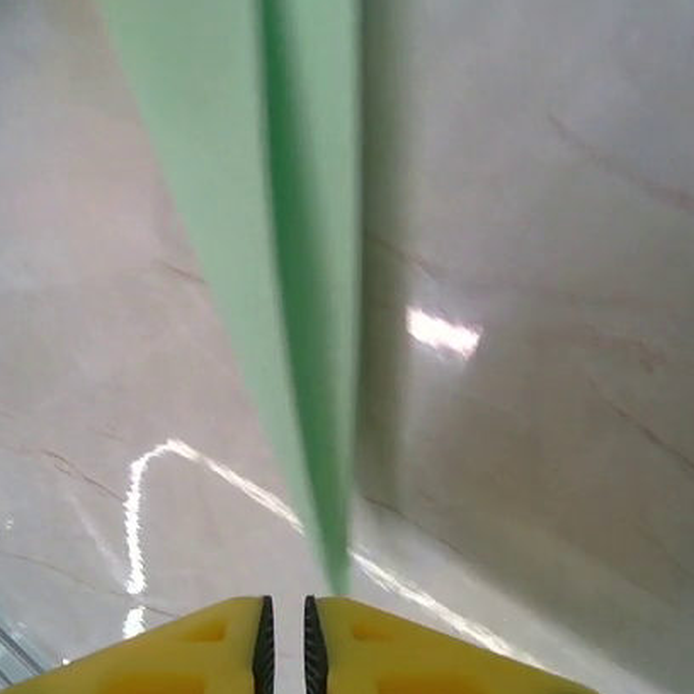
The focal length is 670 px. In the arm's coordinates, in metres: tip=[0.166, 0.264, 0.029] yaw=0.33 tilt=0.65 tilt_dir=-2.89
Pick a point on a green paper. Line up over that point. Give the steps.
Green paper: at (238, 56)
Where the gripper would land: (377, 541)
Gap right in the image ≈ -0.020 m
Gap up in the image ≈ 0.074 m
Image right, in the arm's axes = (cos(yaw), sin(yaw)) = (cos(0.33), sin(0.33)) = (0.946, 0.324)
Image up, in the arm's axes = (-sin(yaw), cos(yaw)) = (-0.324, 0.946)
Move = gap right * image right + gap up * image up = -0.020 * (0.946, 0.324) + 0.074 * (-0.324, 0.946) = (-0.043, 0.064) m
Goal = tip + move = (0.166, 0.264) + (-0.043, 0.064) = (0.123, 0.328) m
Length of the move = sqrt((-0.043)^2 + 0.064^2) = 0.077 m
Lined up already (within 0.02 m)? 0.077 >= 0.02, so no
